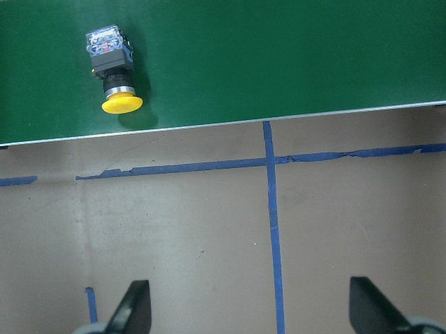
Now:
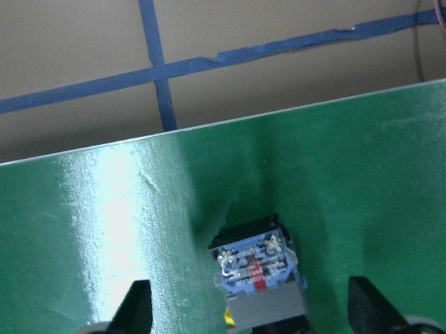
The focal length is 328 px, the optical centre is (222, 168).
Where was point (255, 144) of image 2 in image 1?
out of view
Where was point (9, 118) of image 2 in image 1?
out of view
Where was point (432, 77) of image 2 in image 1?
out of view
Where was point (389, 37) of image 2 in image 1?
out of view
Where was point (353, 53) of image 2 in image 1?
out of view
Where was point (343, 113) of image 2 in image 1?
out of view
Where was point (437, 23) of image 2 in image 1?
out of view
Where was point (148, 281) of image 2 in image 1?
on the gripper
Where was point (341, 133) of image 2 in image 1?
out of view
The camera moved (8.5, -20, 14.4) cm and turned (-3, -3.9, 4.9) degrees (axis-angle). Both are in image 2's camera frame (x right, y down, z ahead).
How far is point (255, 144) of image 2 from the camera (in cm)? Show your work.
In image 1: out of view, so can't triangulate
Estimated depth: about 15.9 cm
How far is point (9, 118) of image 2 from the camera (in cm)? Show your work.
In image 1: out of view, so can't triangulate
Estimated depth: about 24.3 cm
